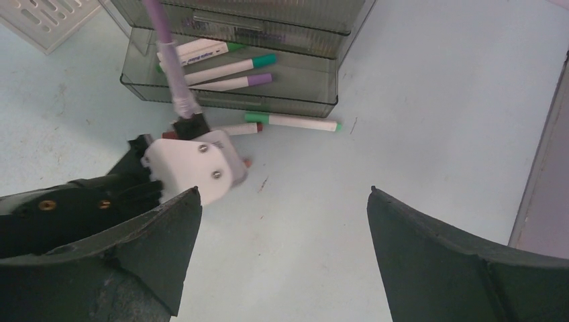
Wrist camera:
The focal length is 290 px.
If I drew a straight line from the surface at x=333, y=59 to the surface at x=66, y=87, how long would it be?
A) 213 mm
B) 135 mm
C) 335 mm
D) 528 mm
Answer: C
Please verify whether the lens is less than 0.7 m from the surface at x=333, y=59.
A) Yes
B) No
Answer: A
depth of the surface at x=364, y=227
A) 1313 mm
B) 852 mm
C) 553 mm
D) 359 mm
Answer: D
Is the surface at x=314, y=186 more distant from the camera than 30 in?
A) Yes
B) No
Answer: B
